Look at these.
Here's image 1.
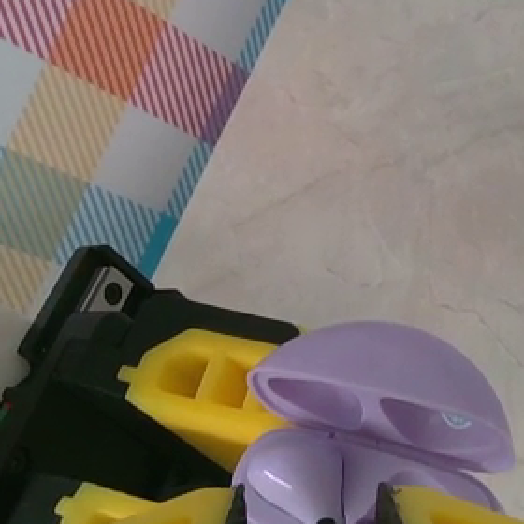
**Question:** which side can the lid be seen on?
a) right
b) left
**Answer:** a

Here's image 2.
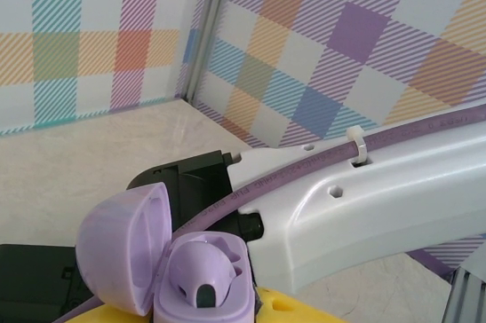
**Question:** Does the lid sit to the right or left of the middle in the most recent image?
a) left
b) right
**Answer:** a

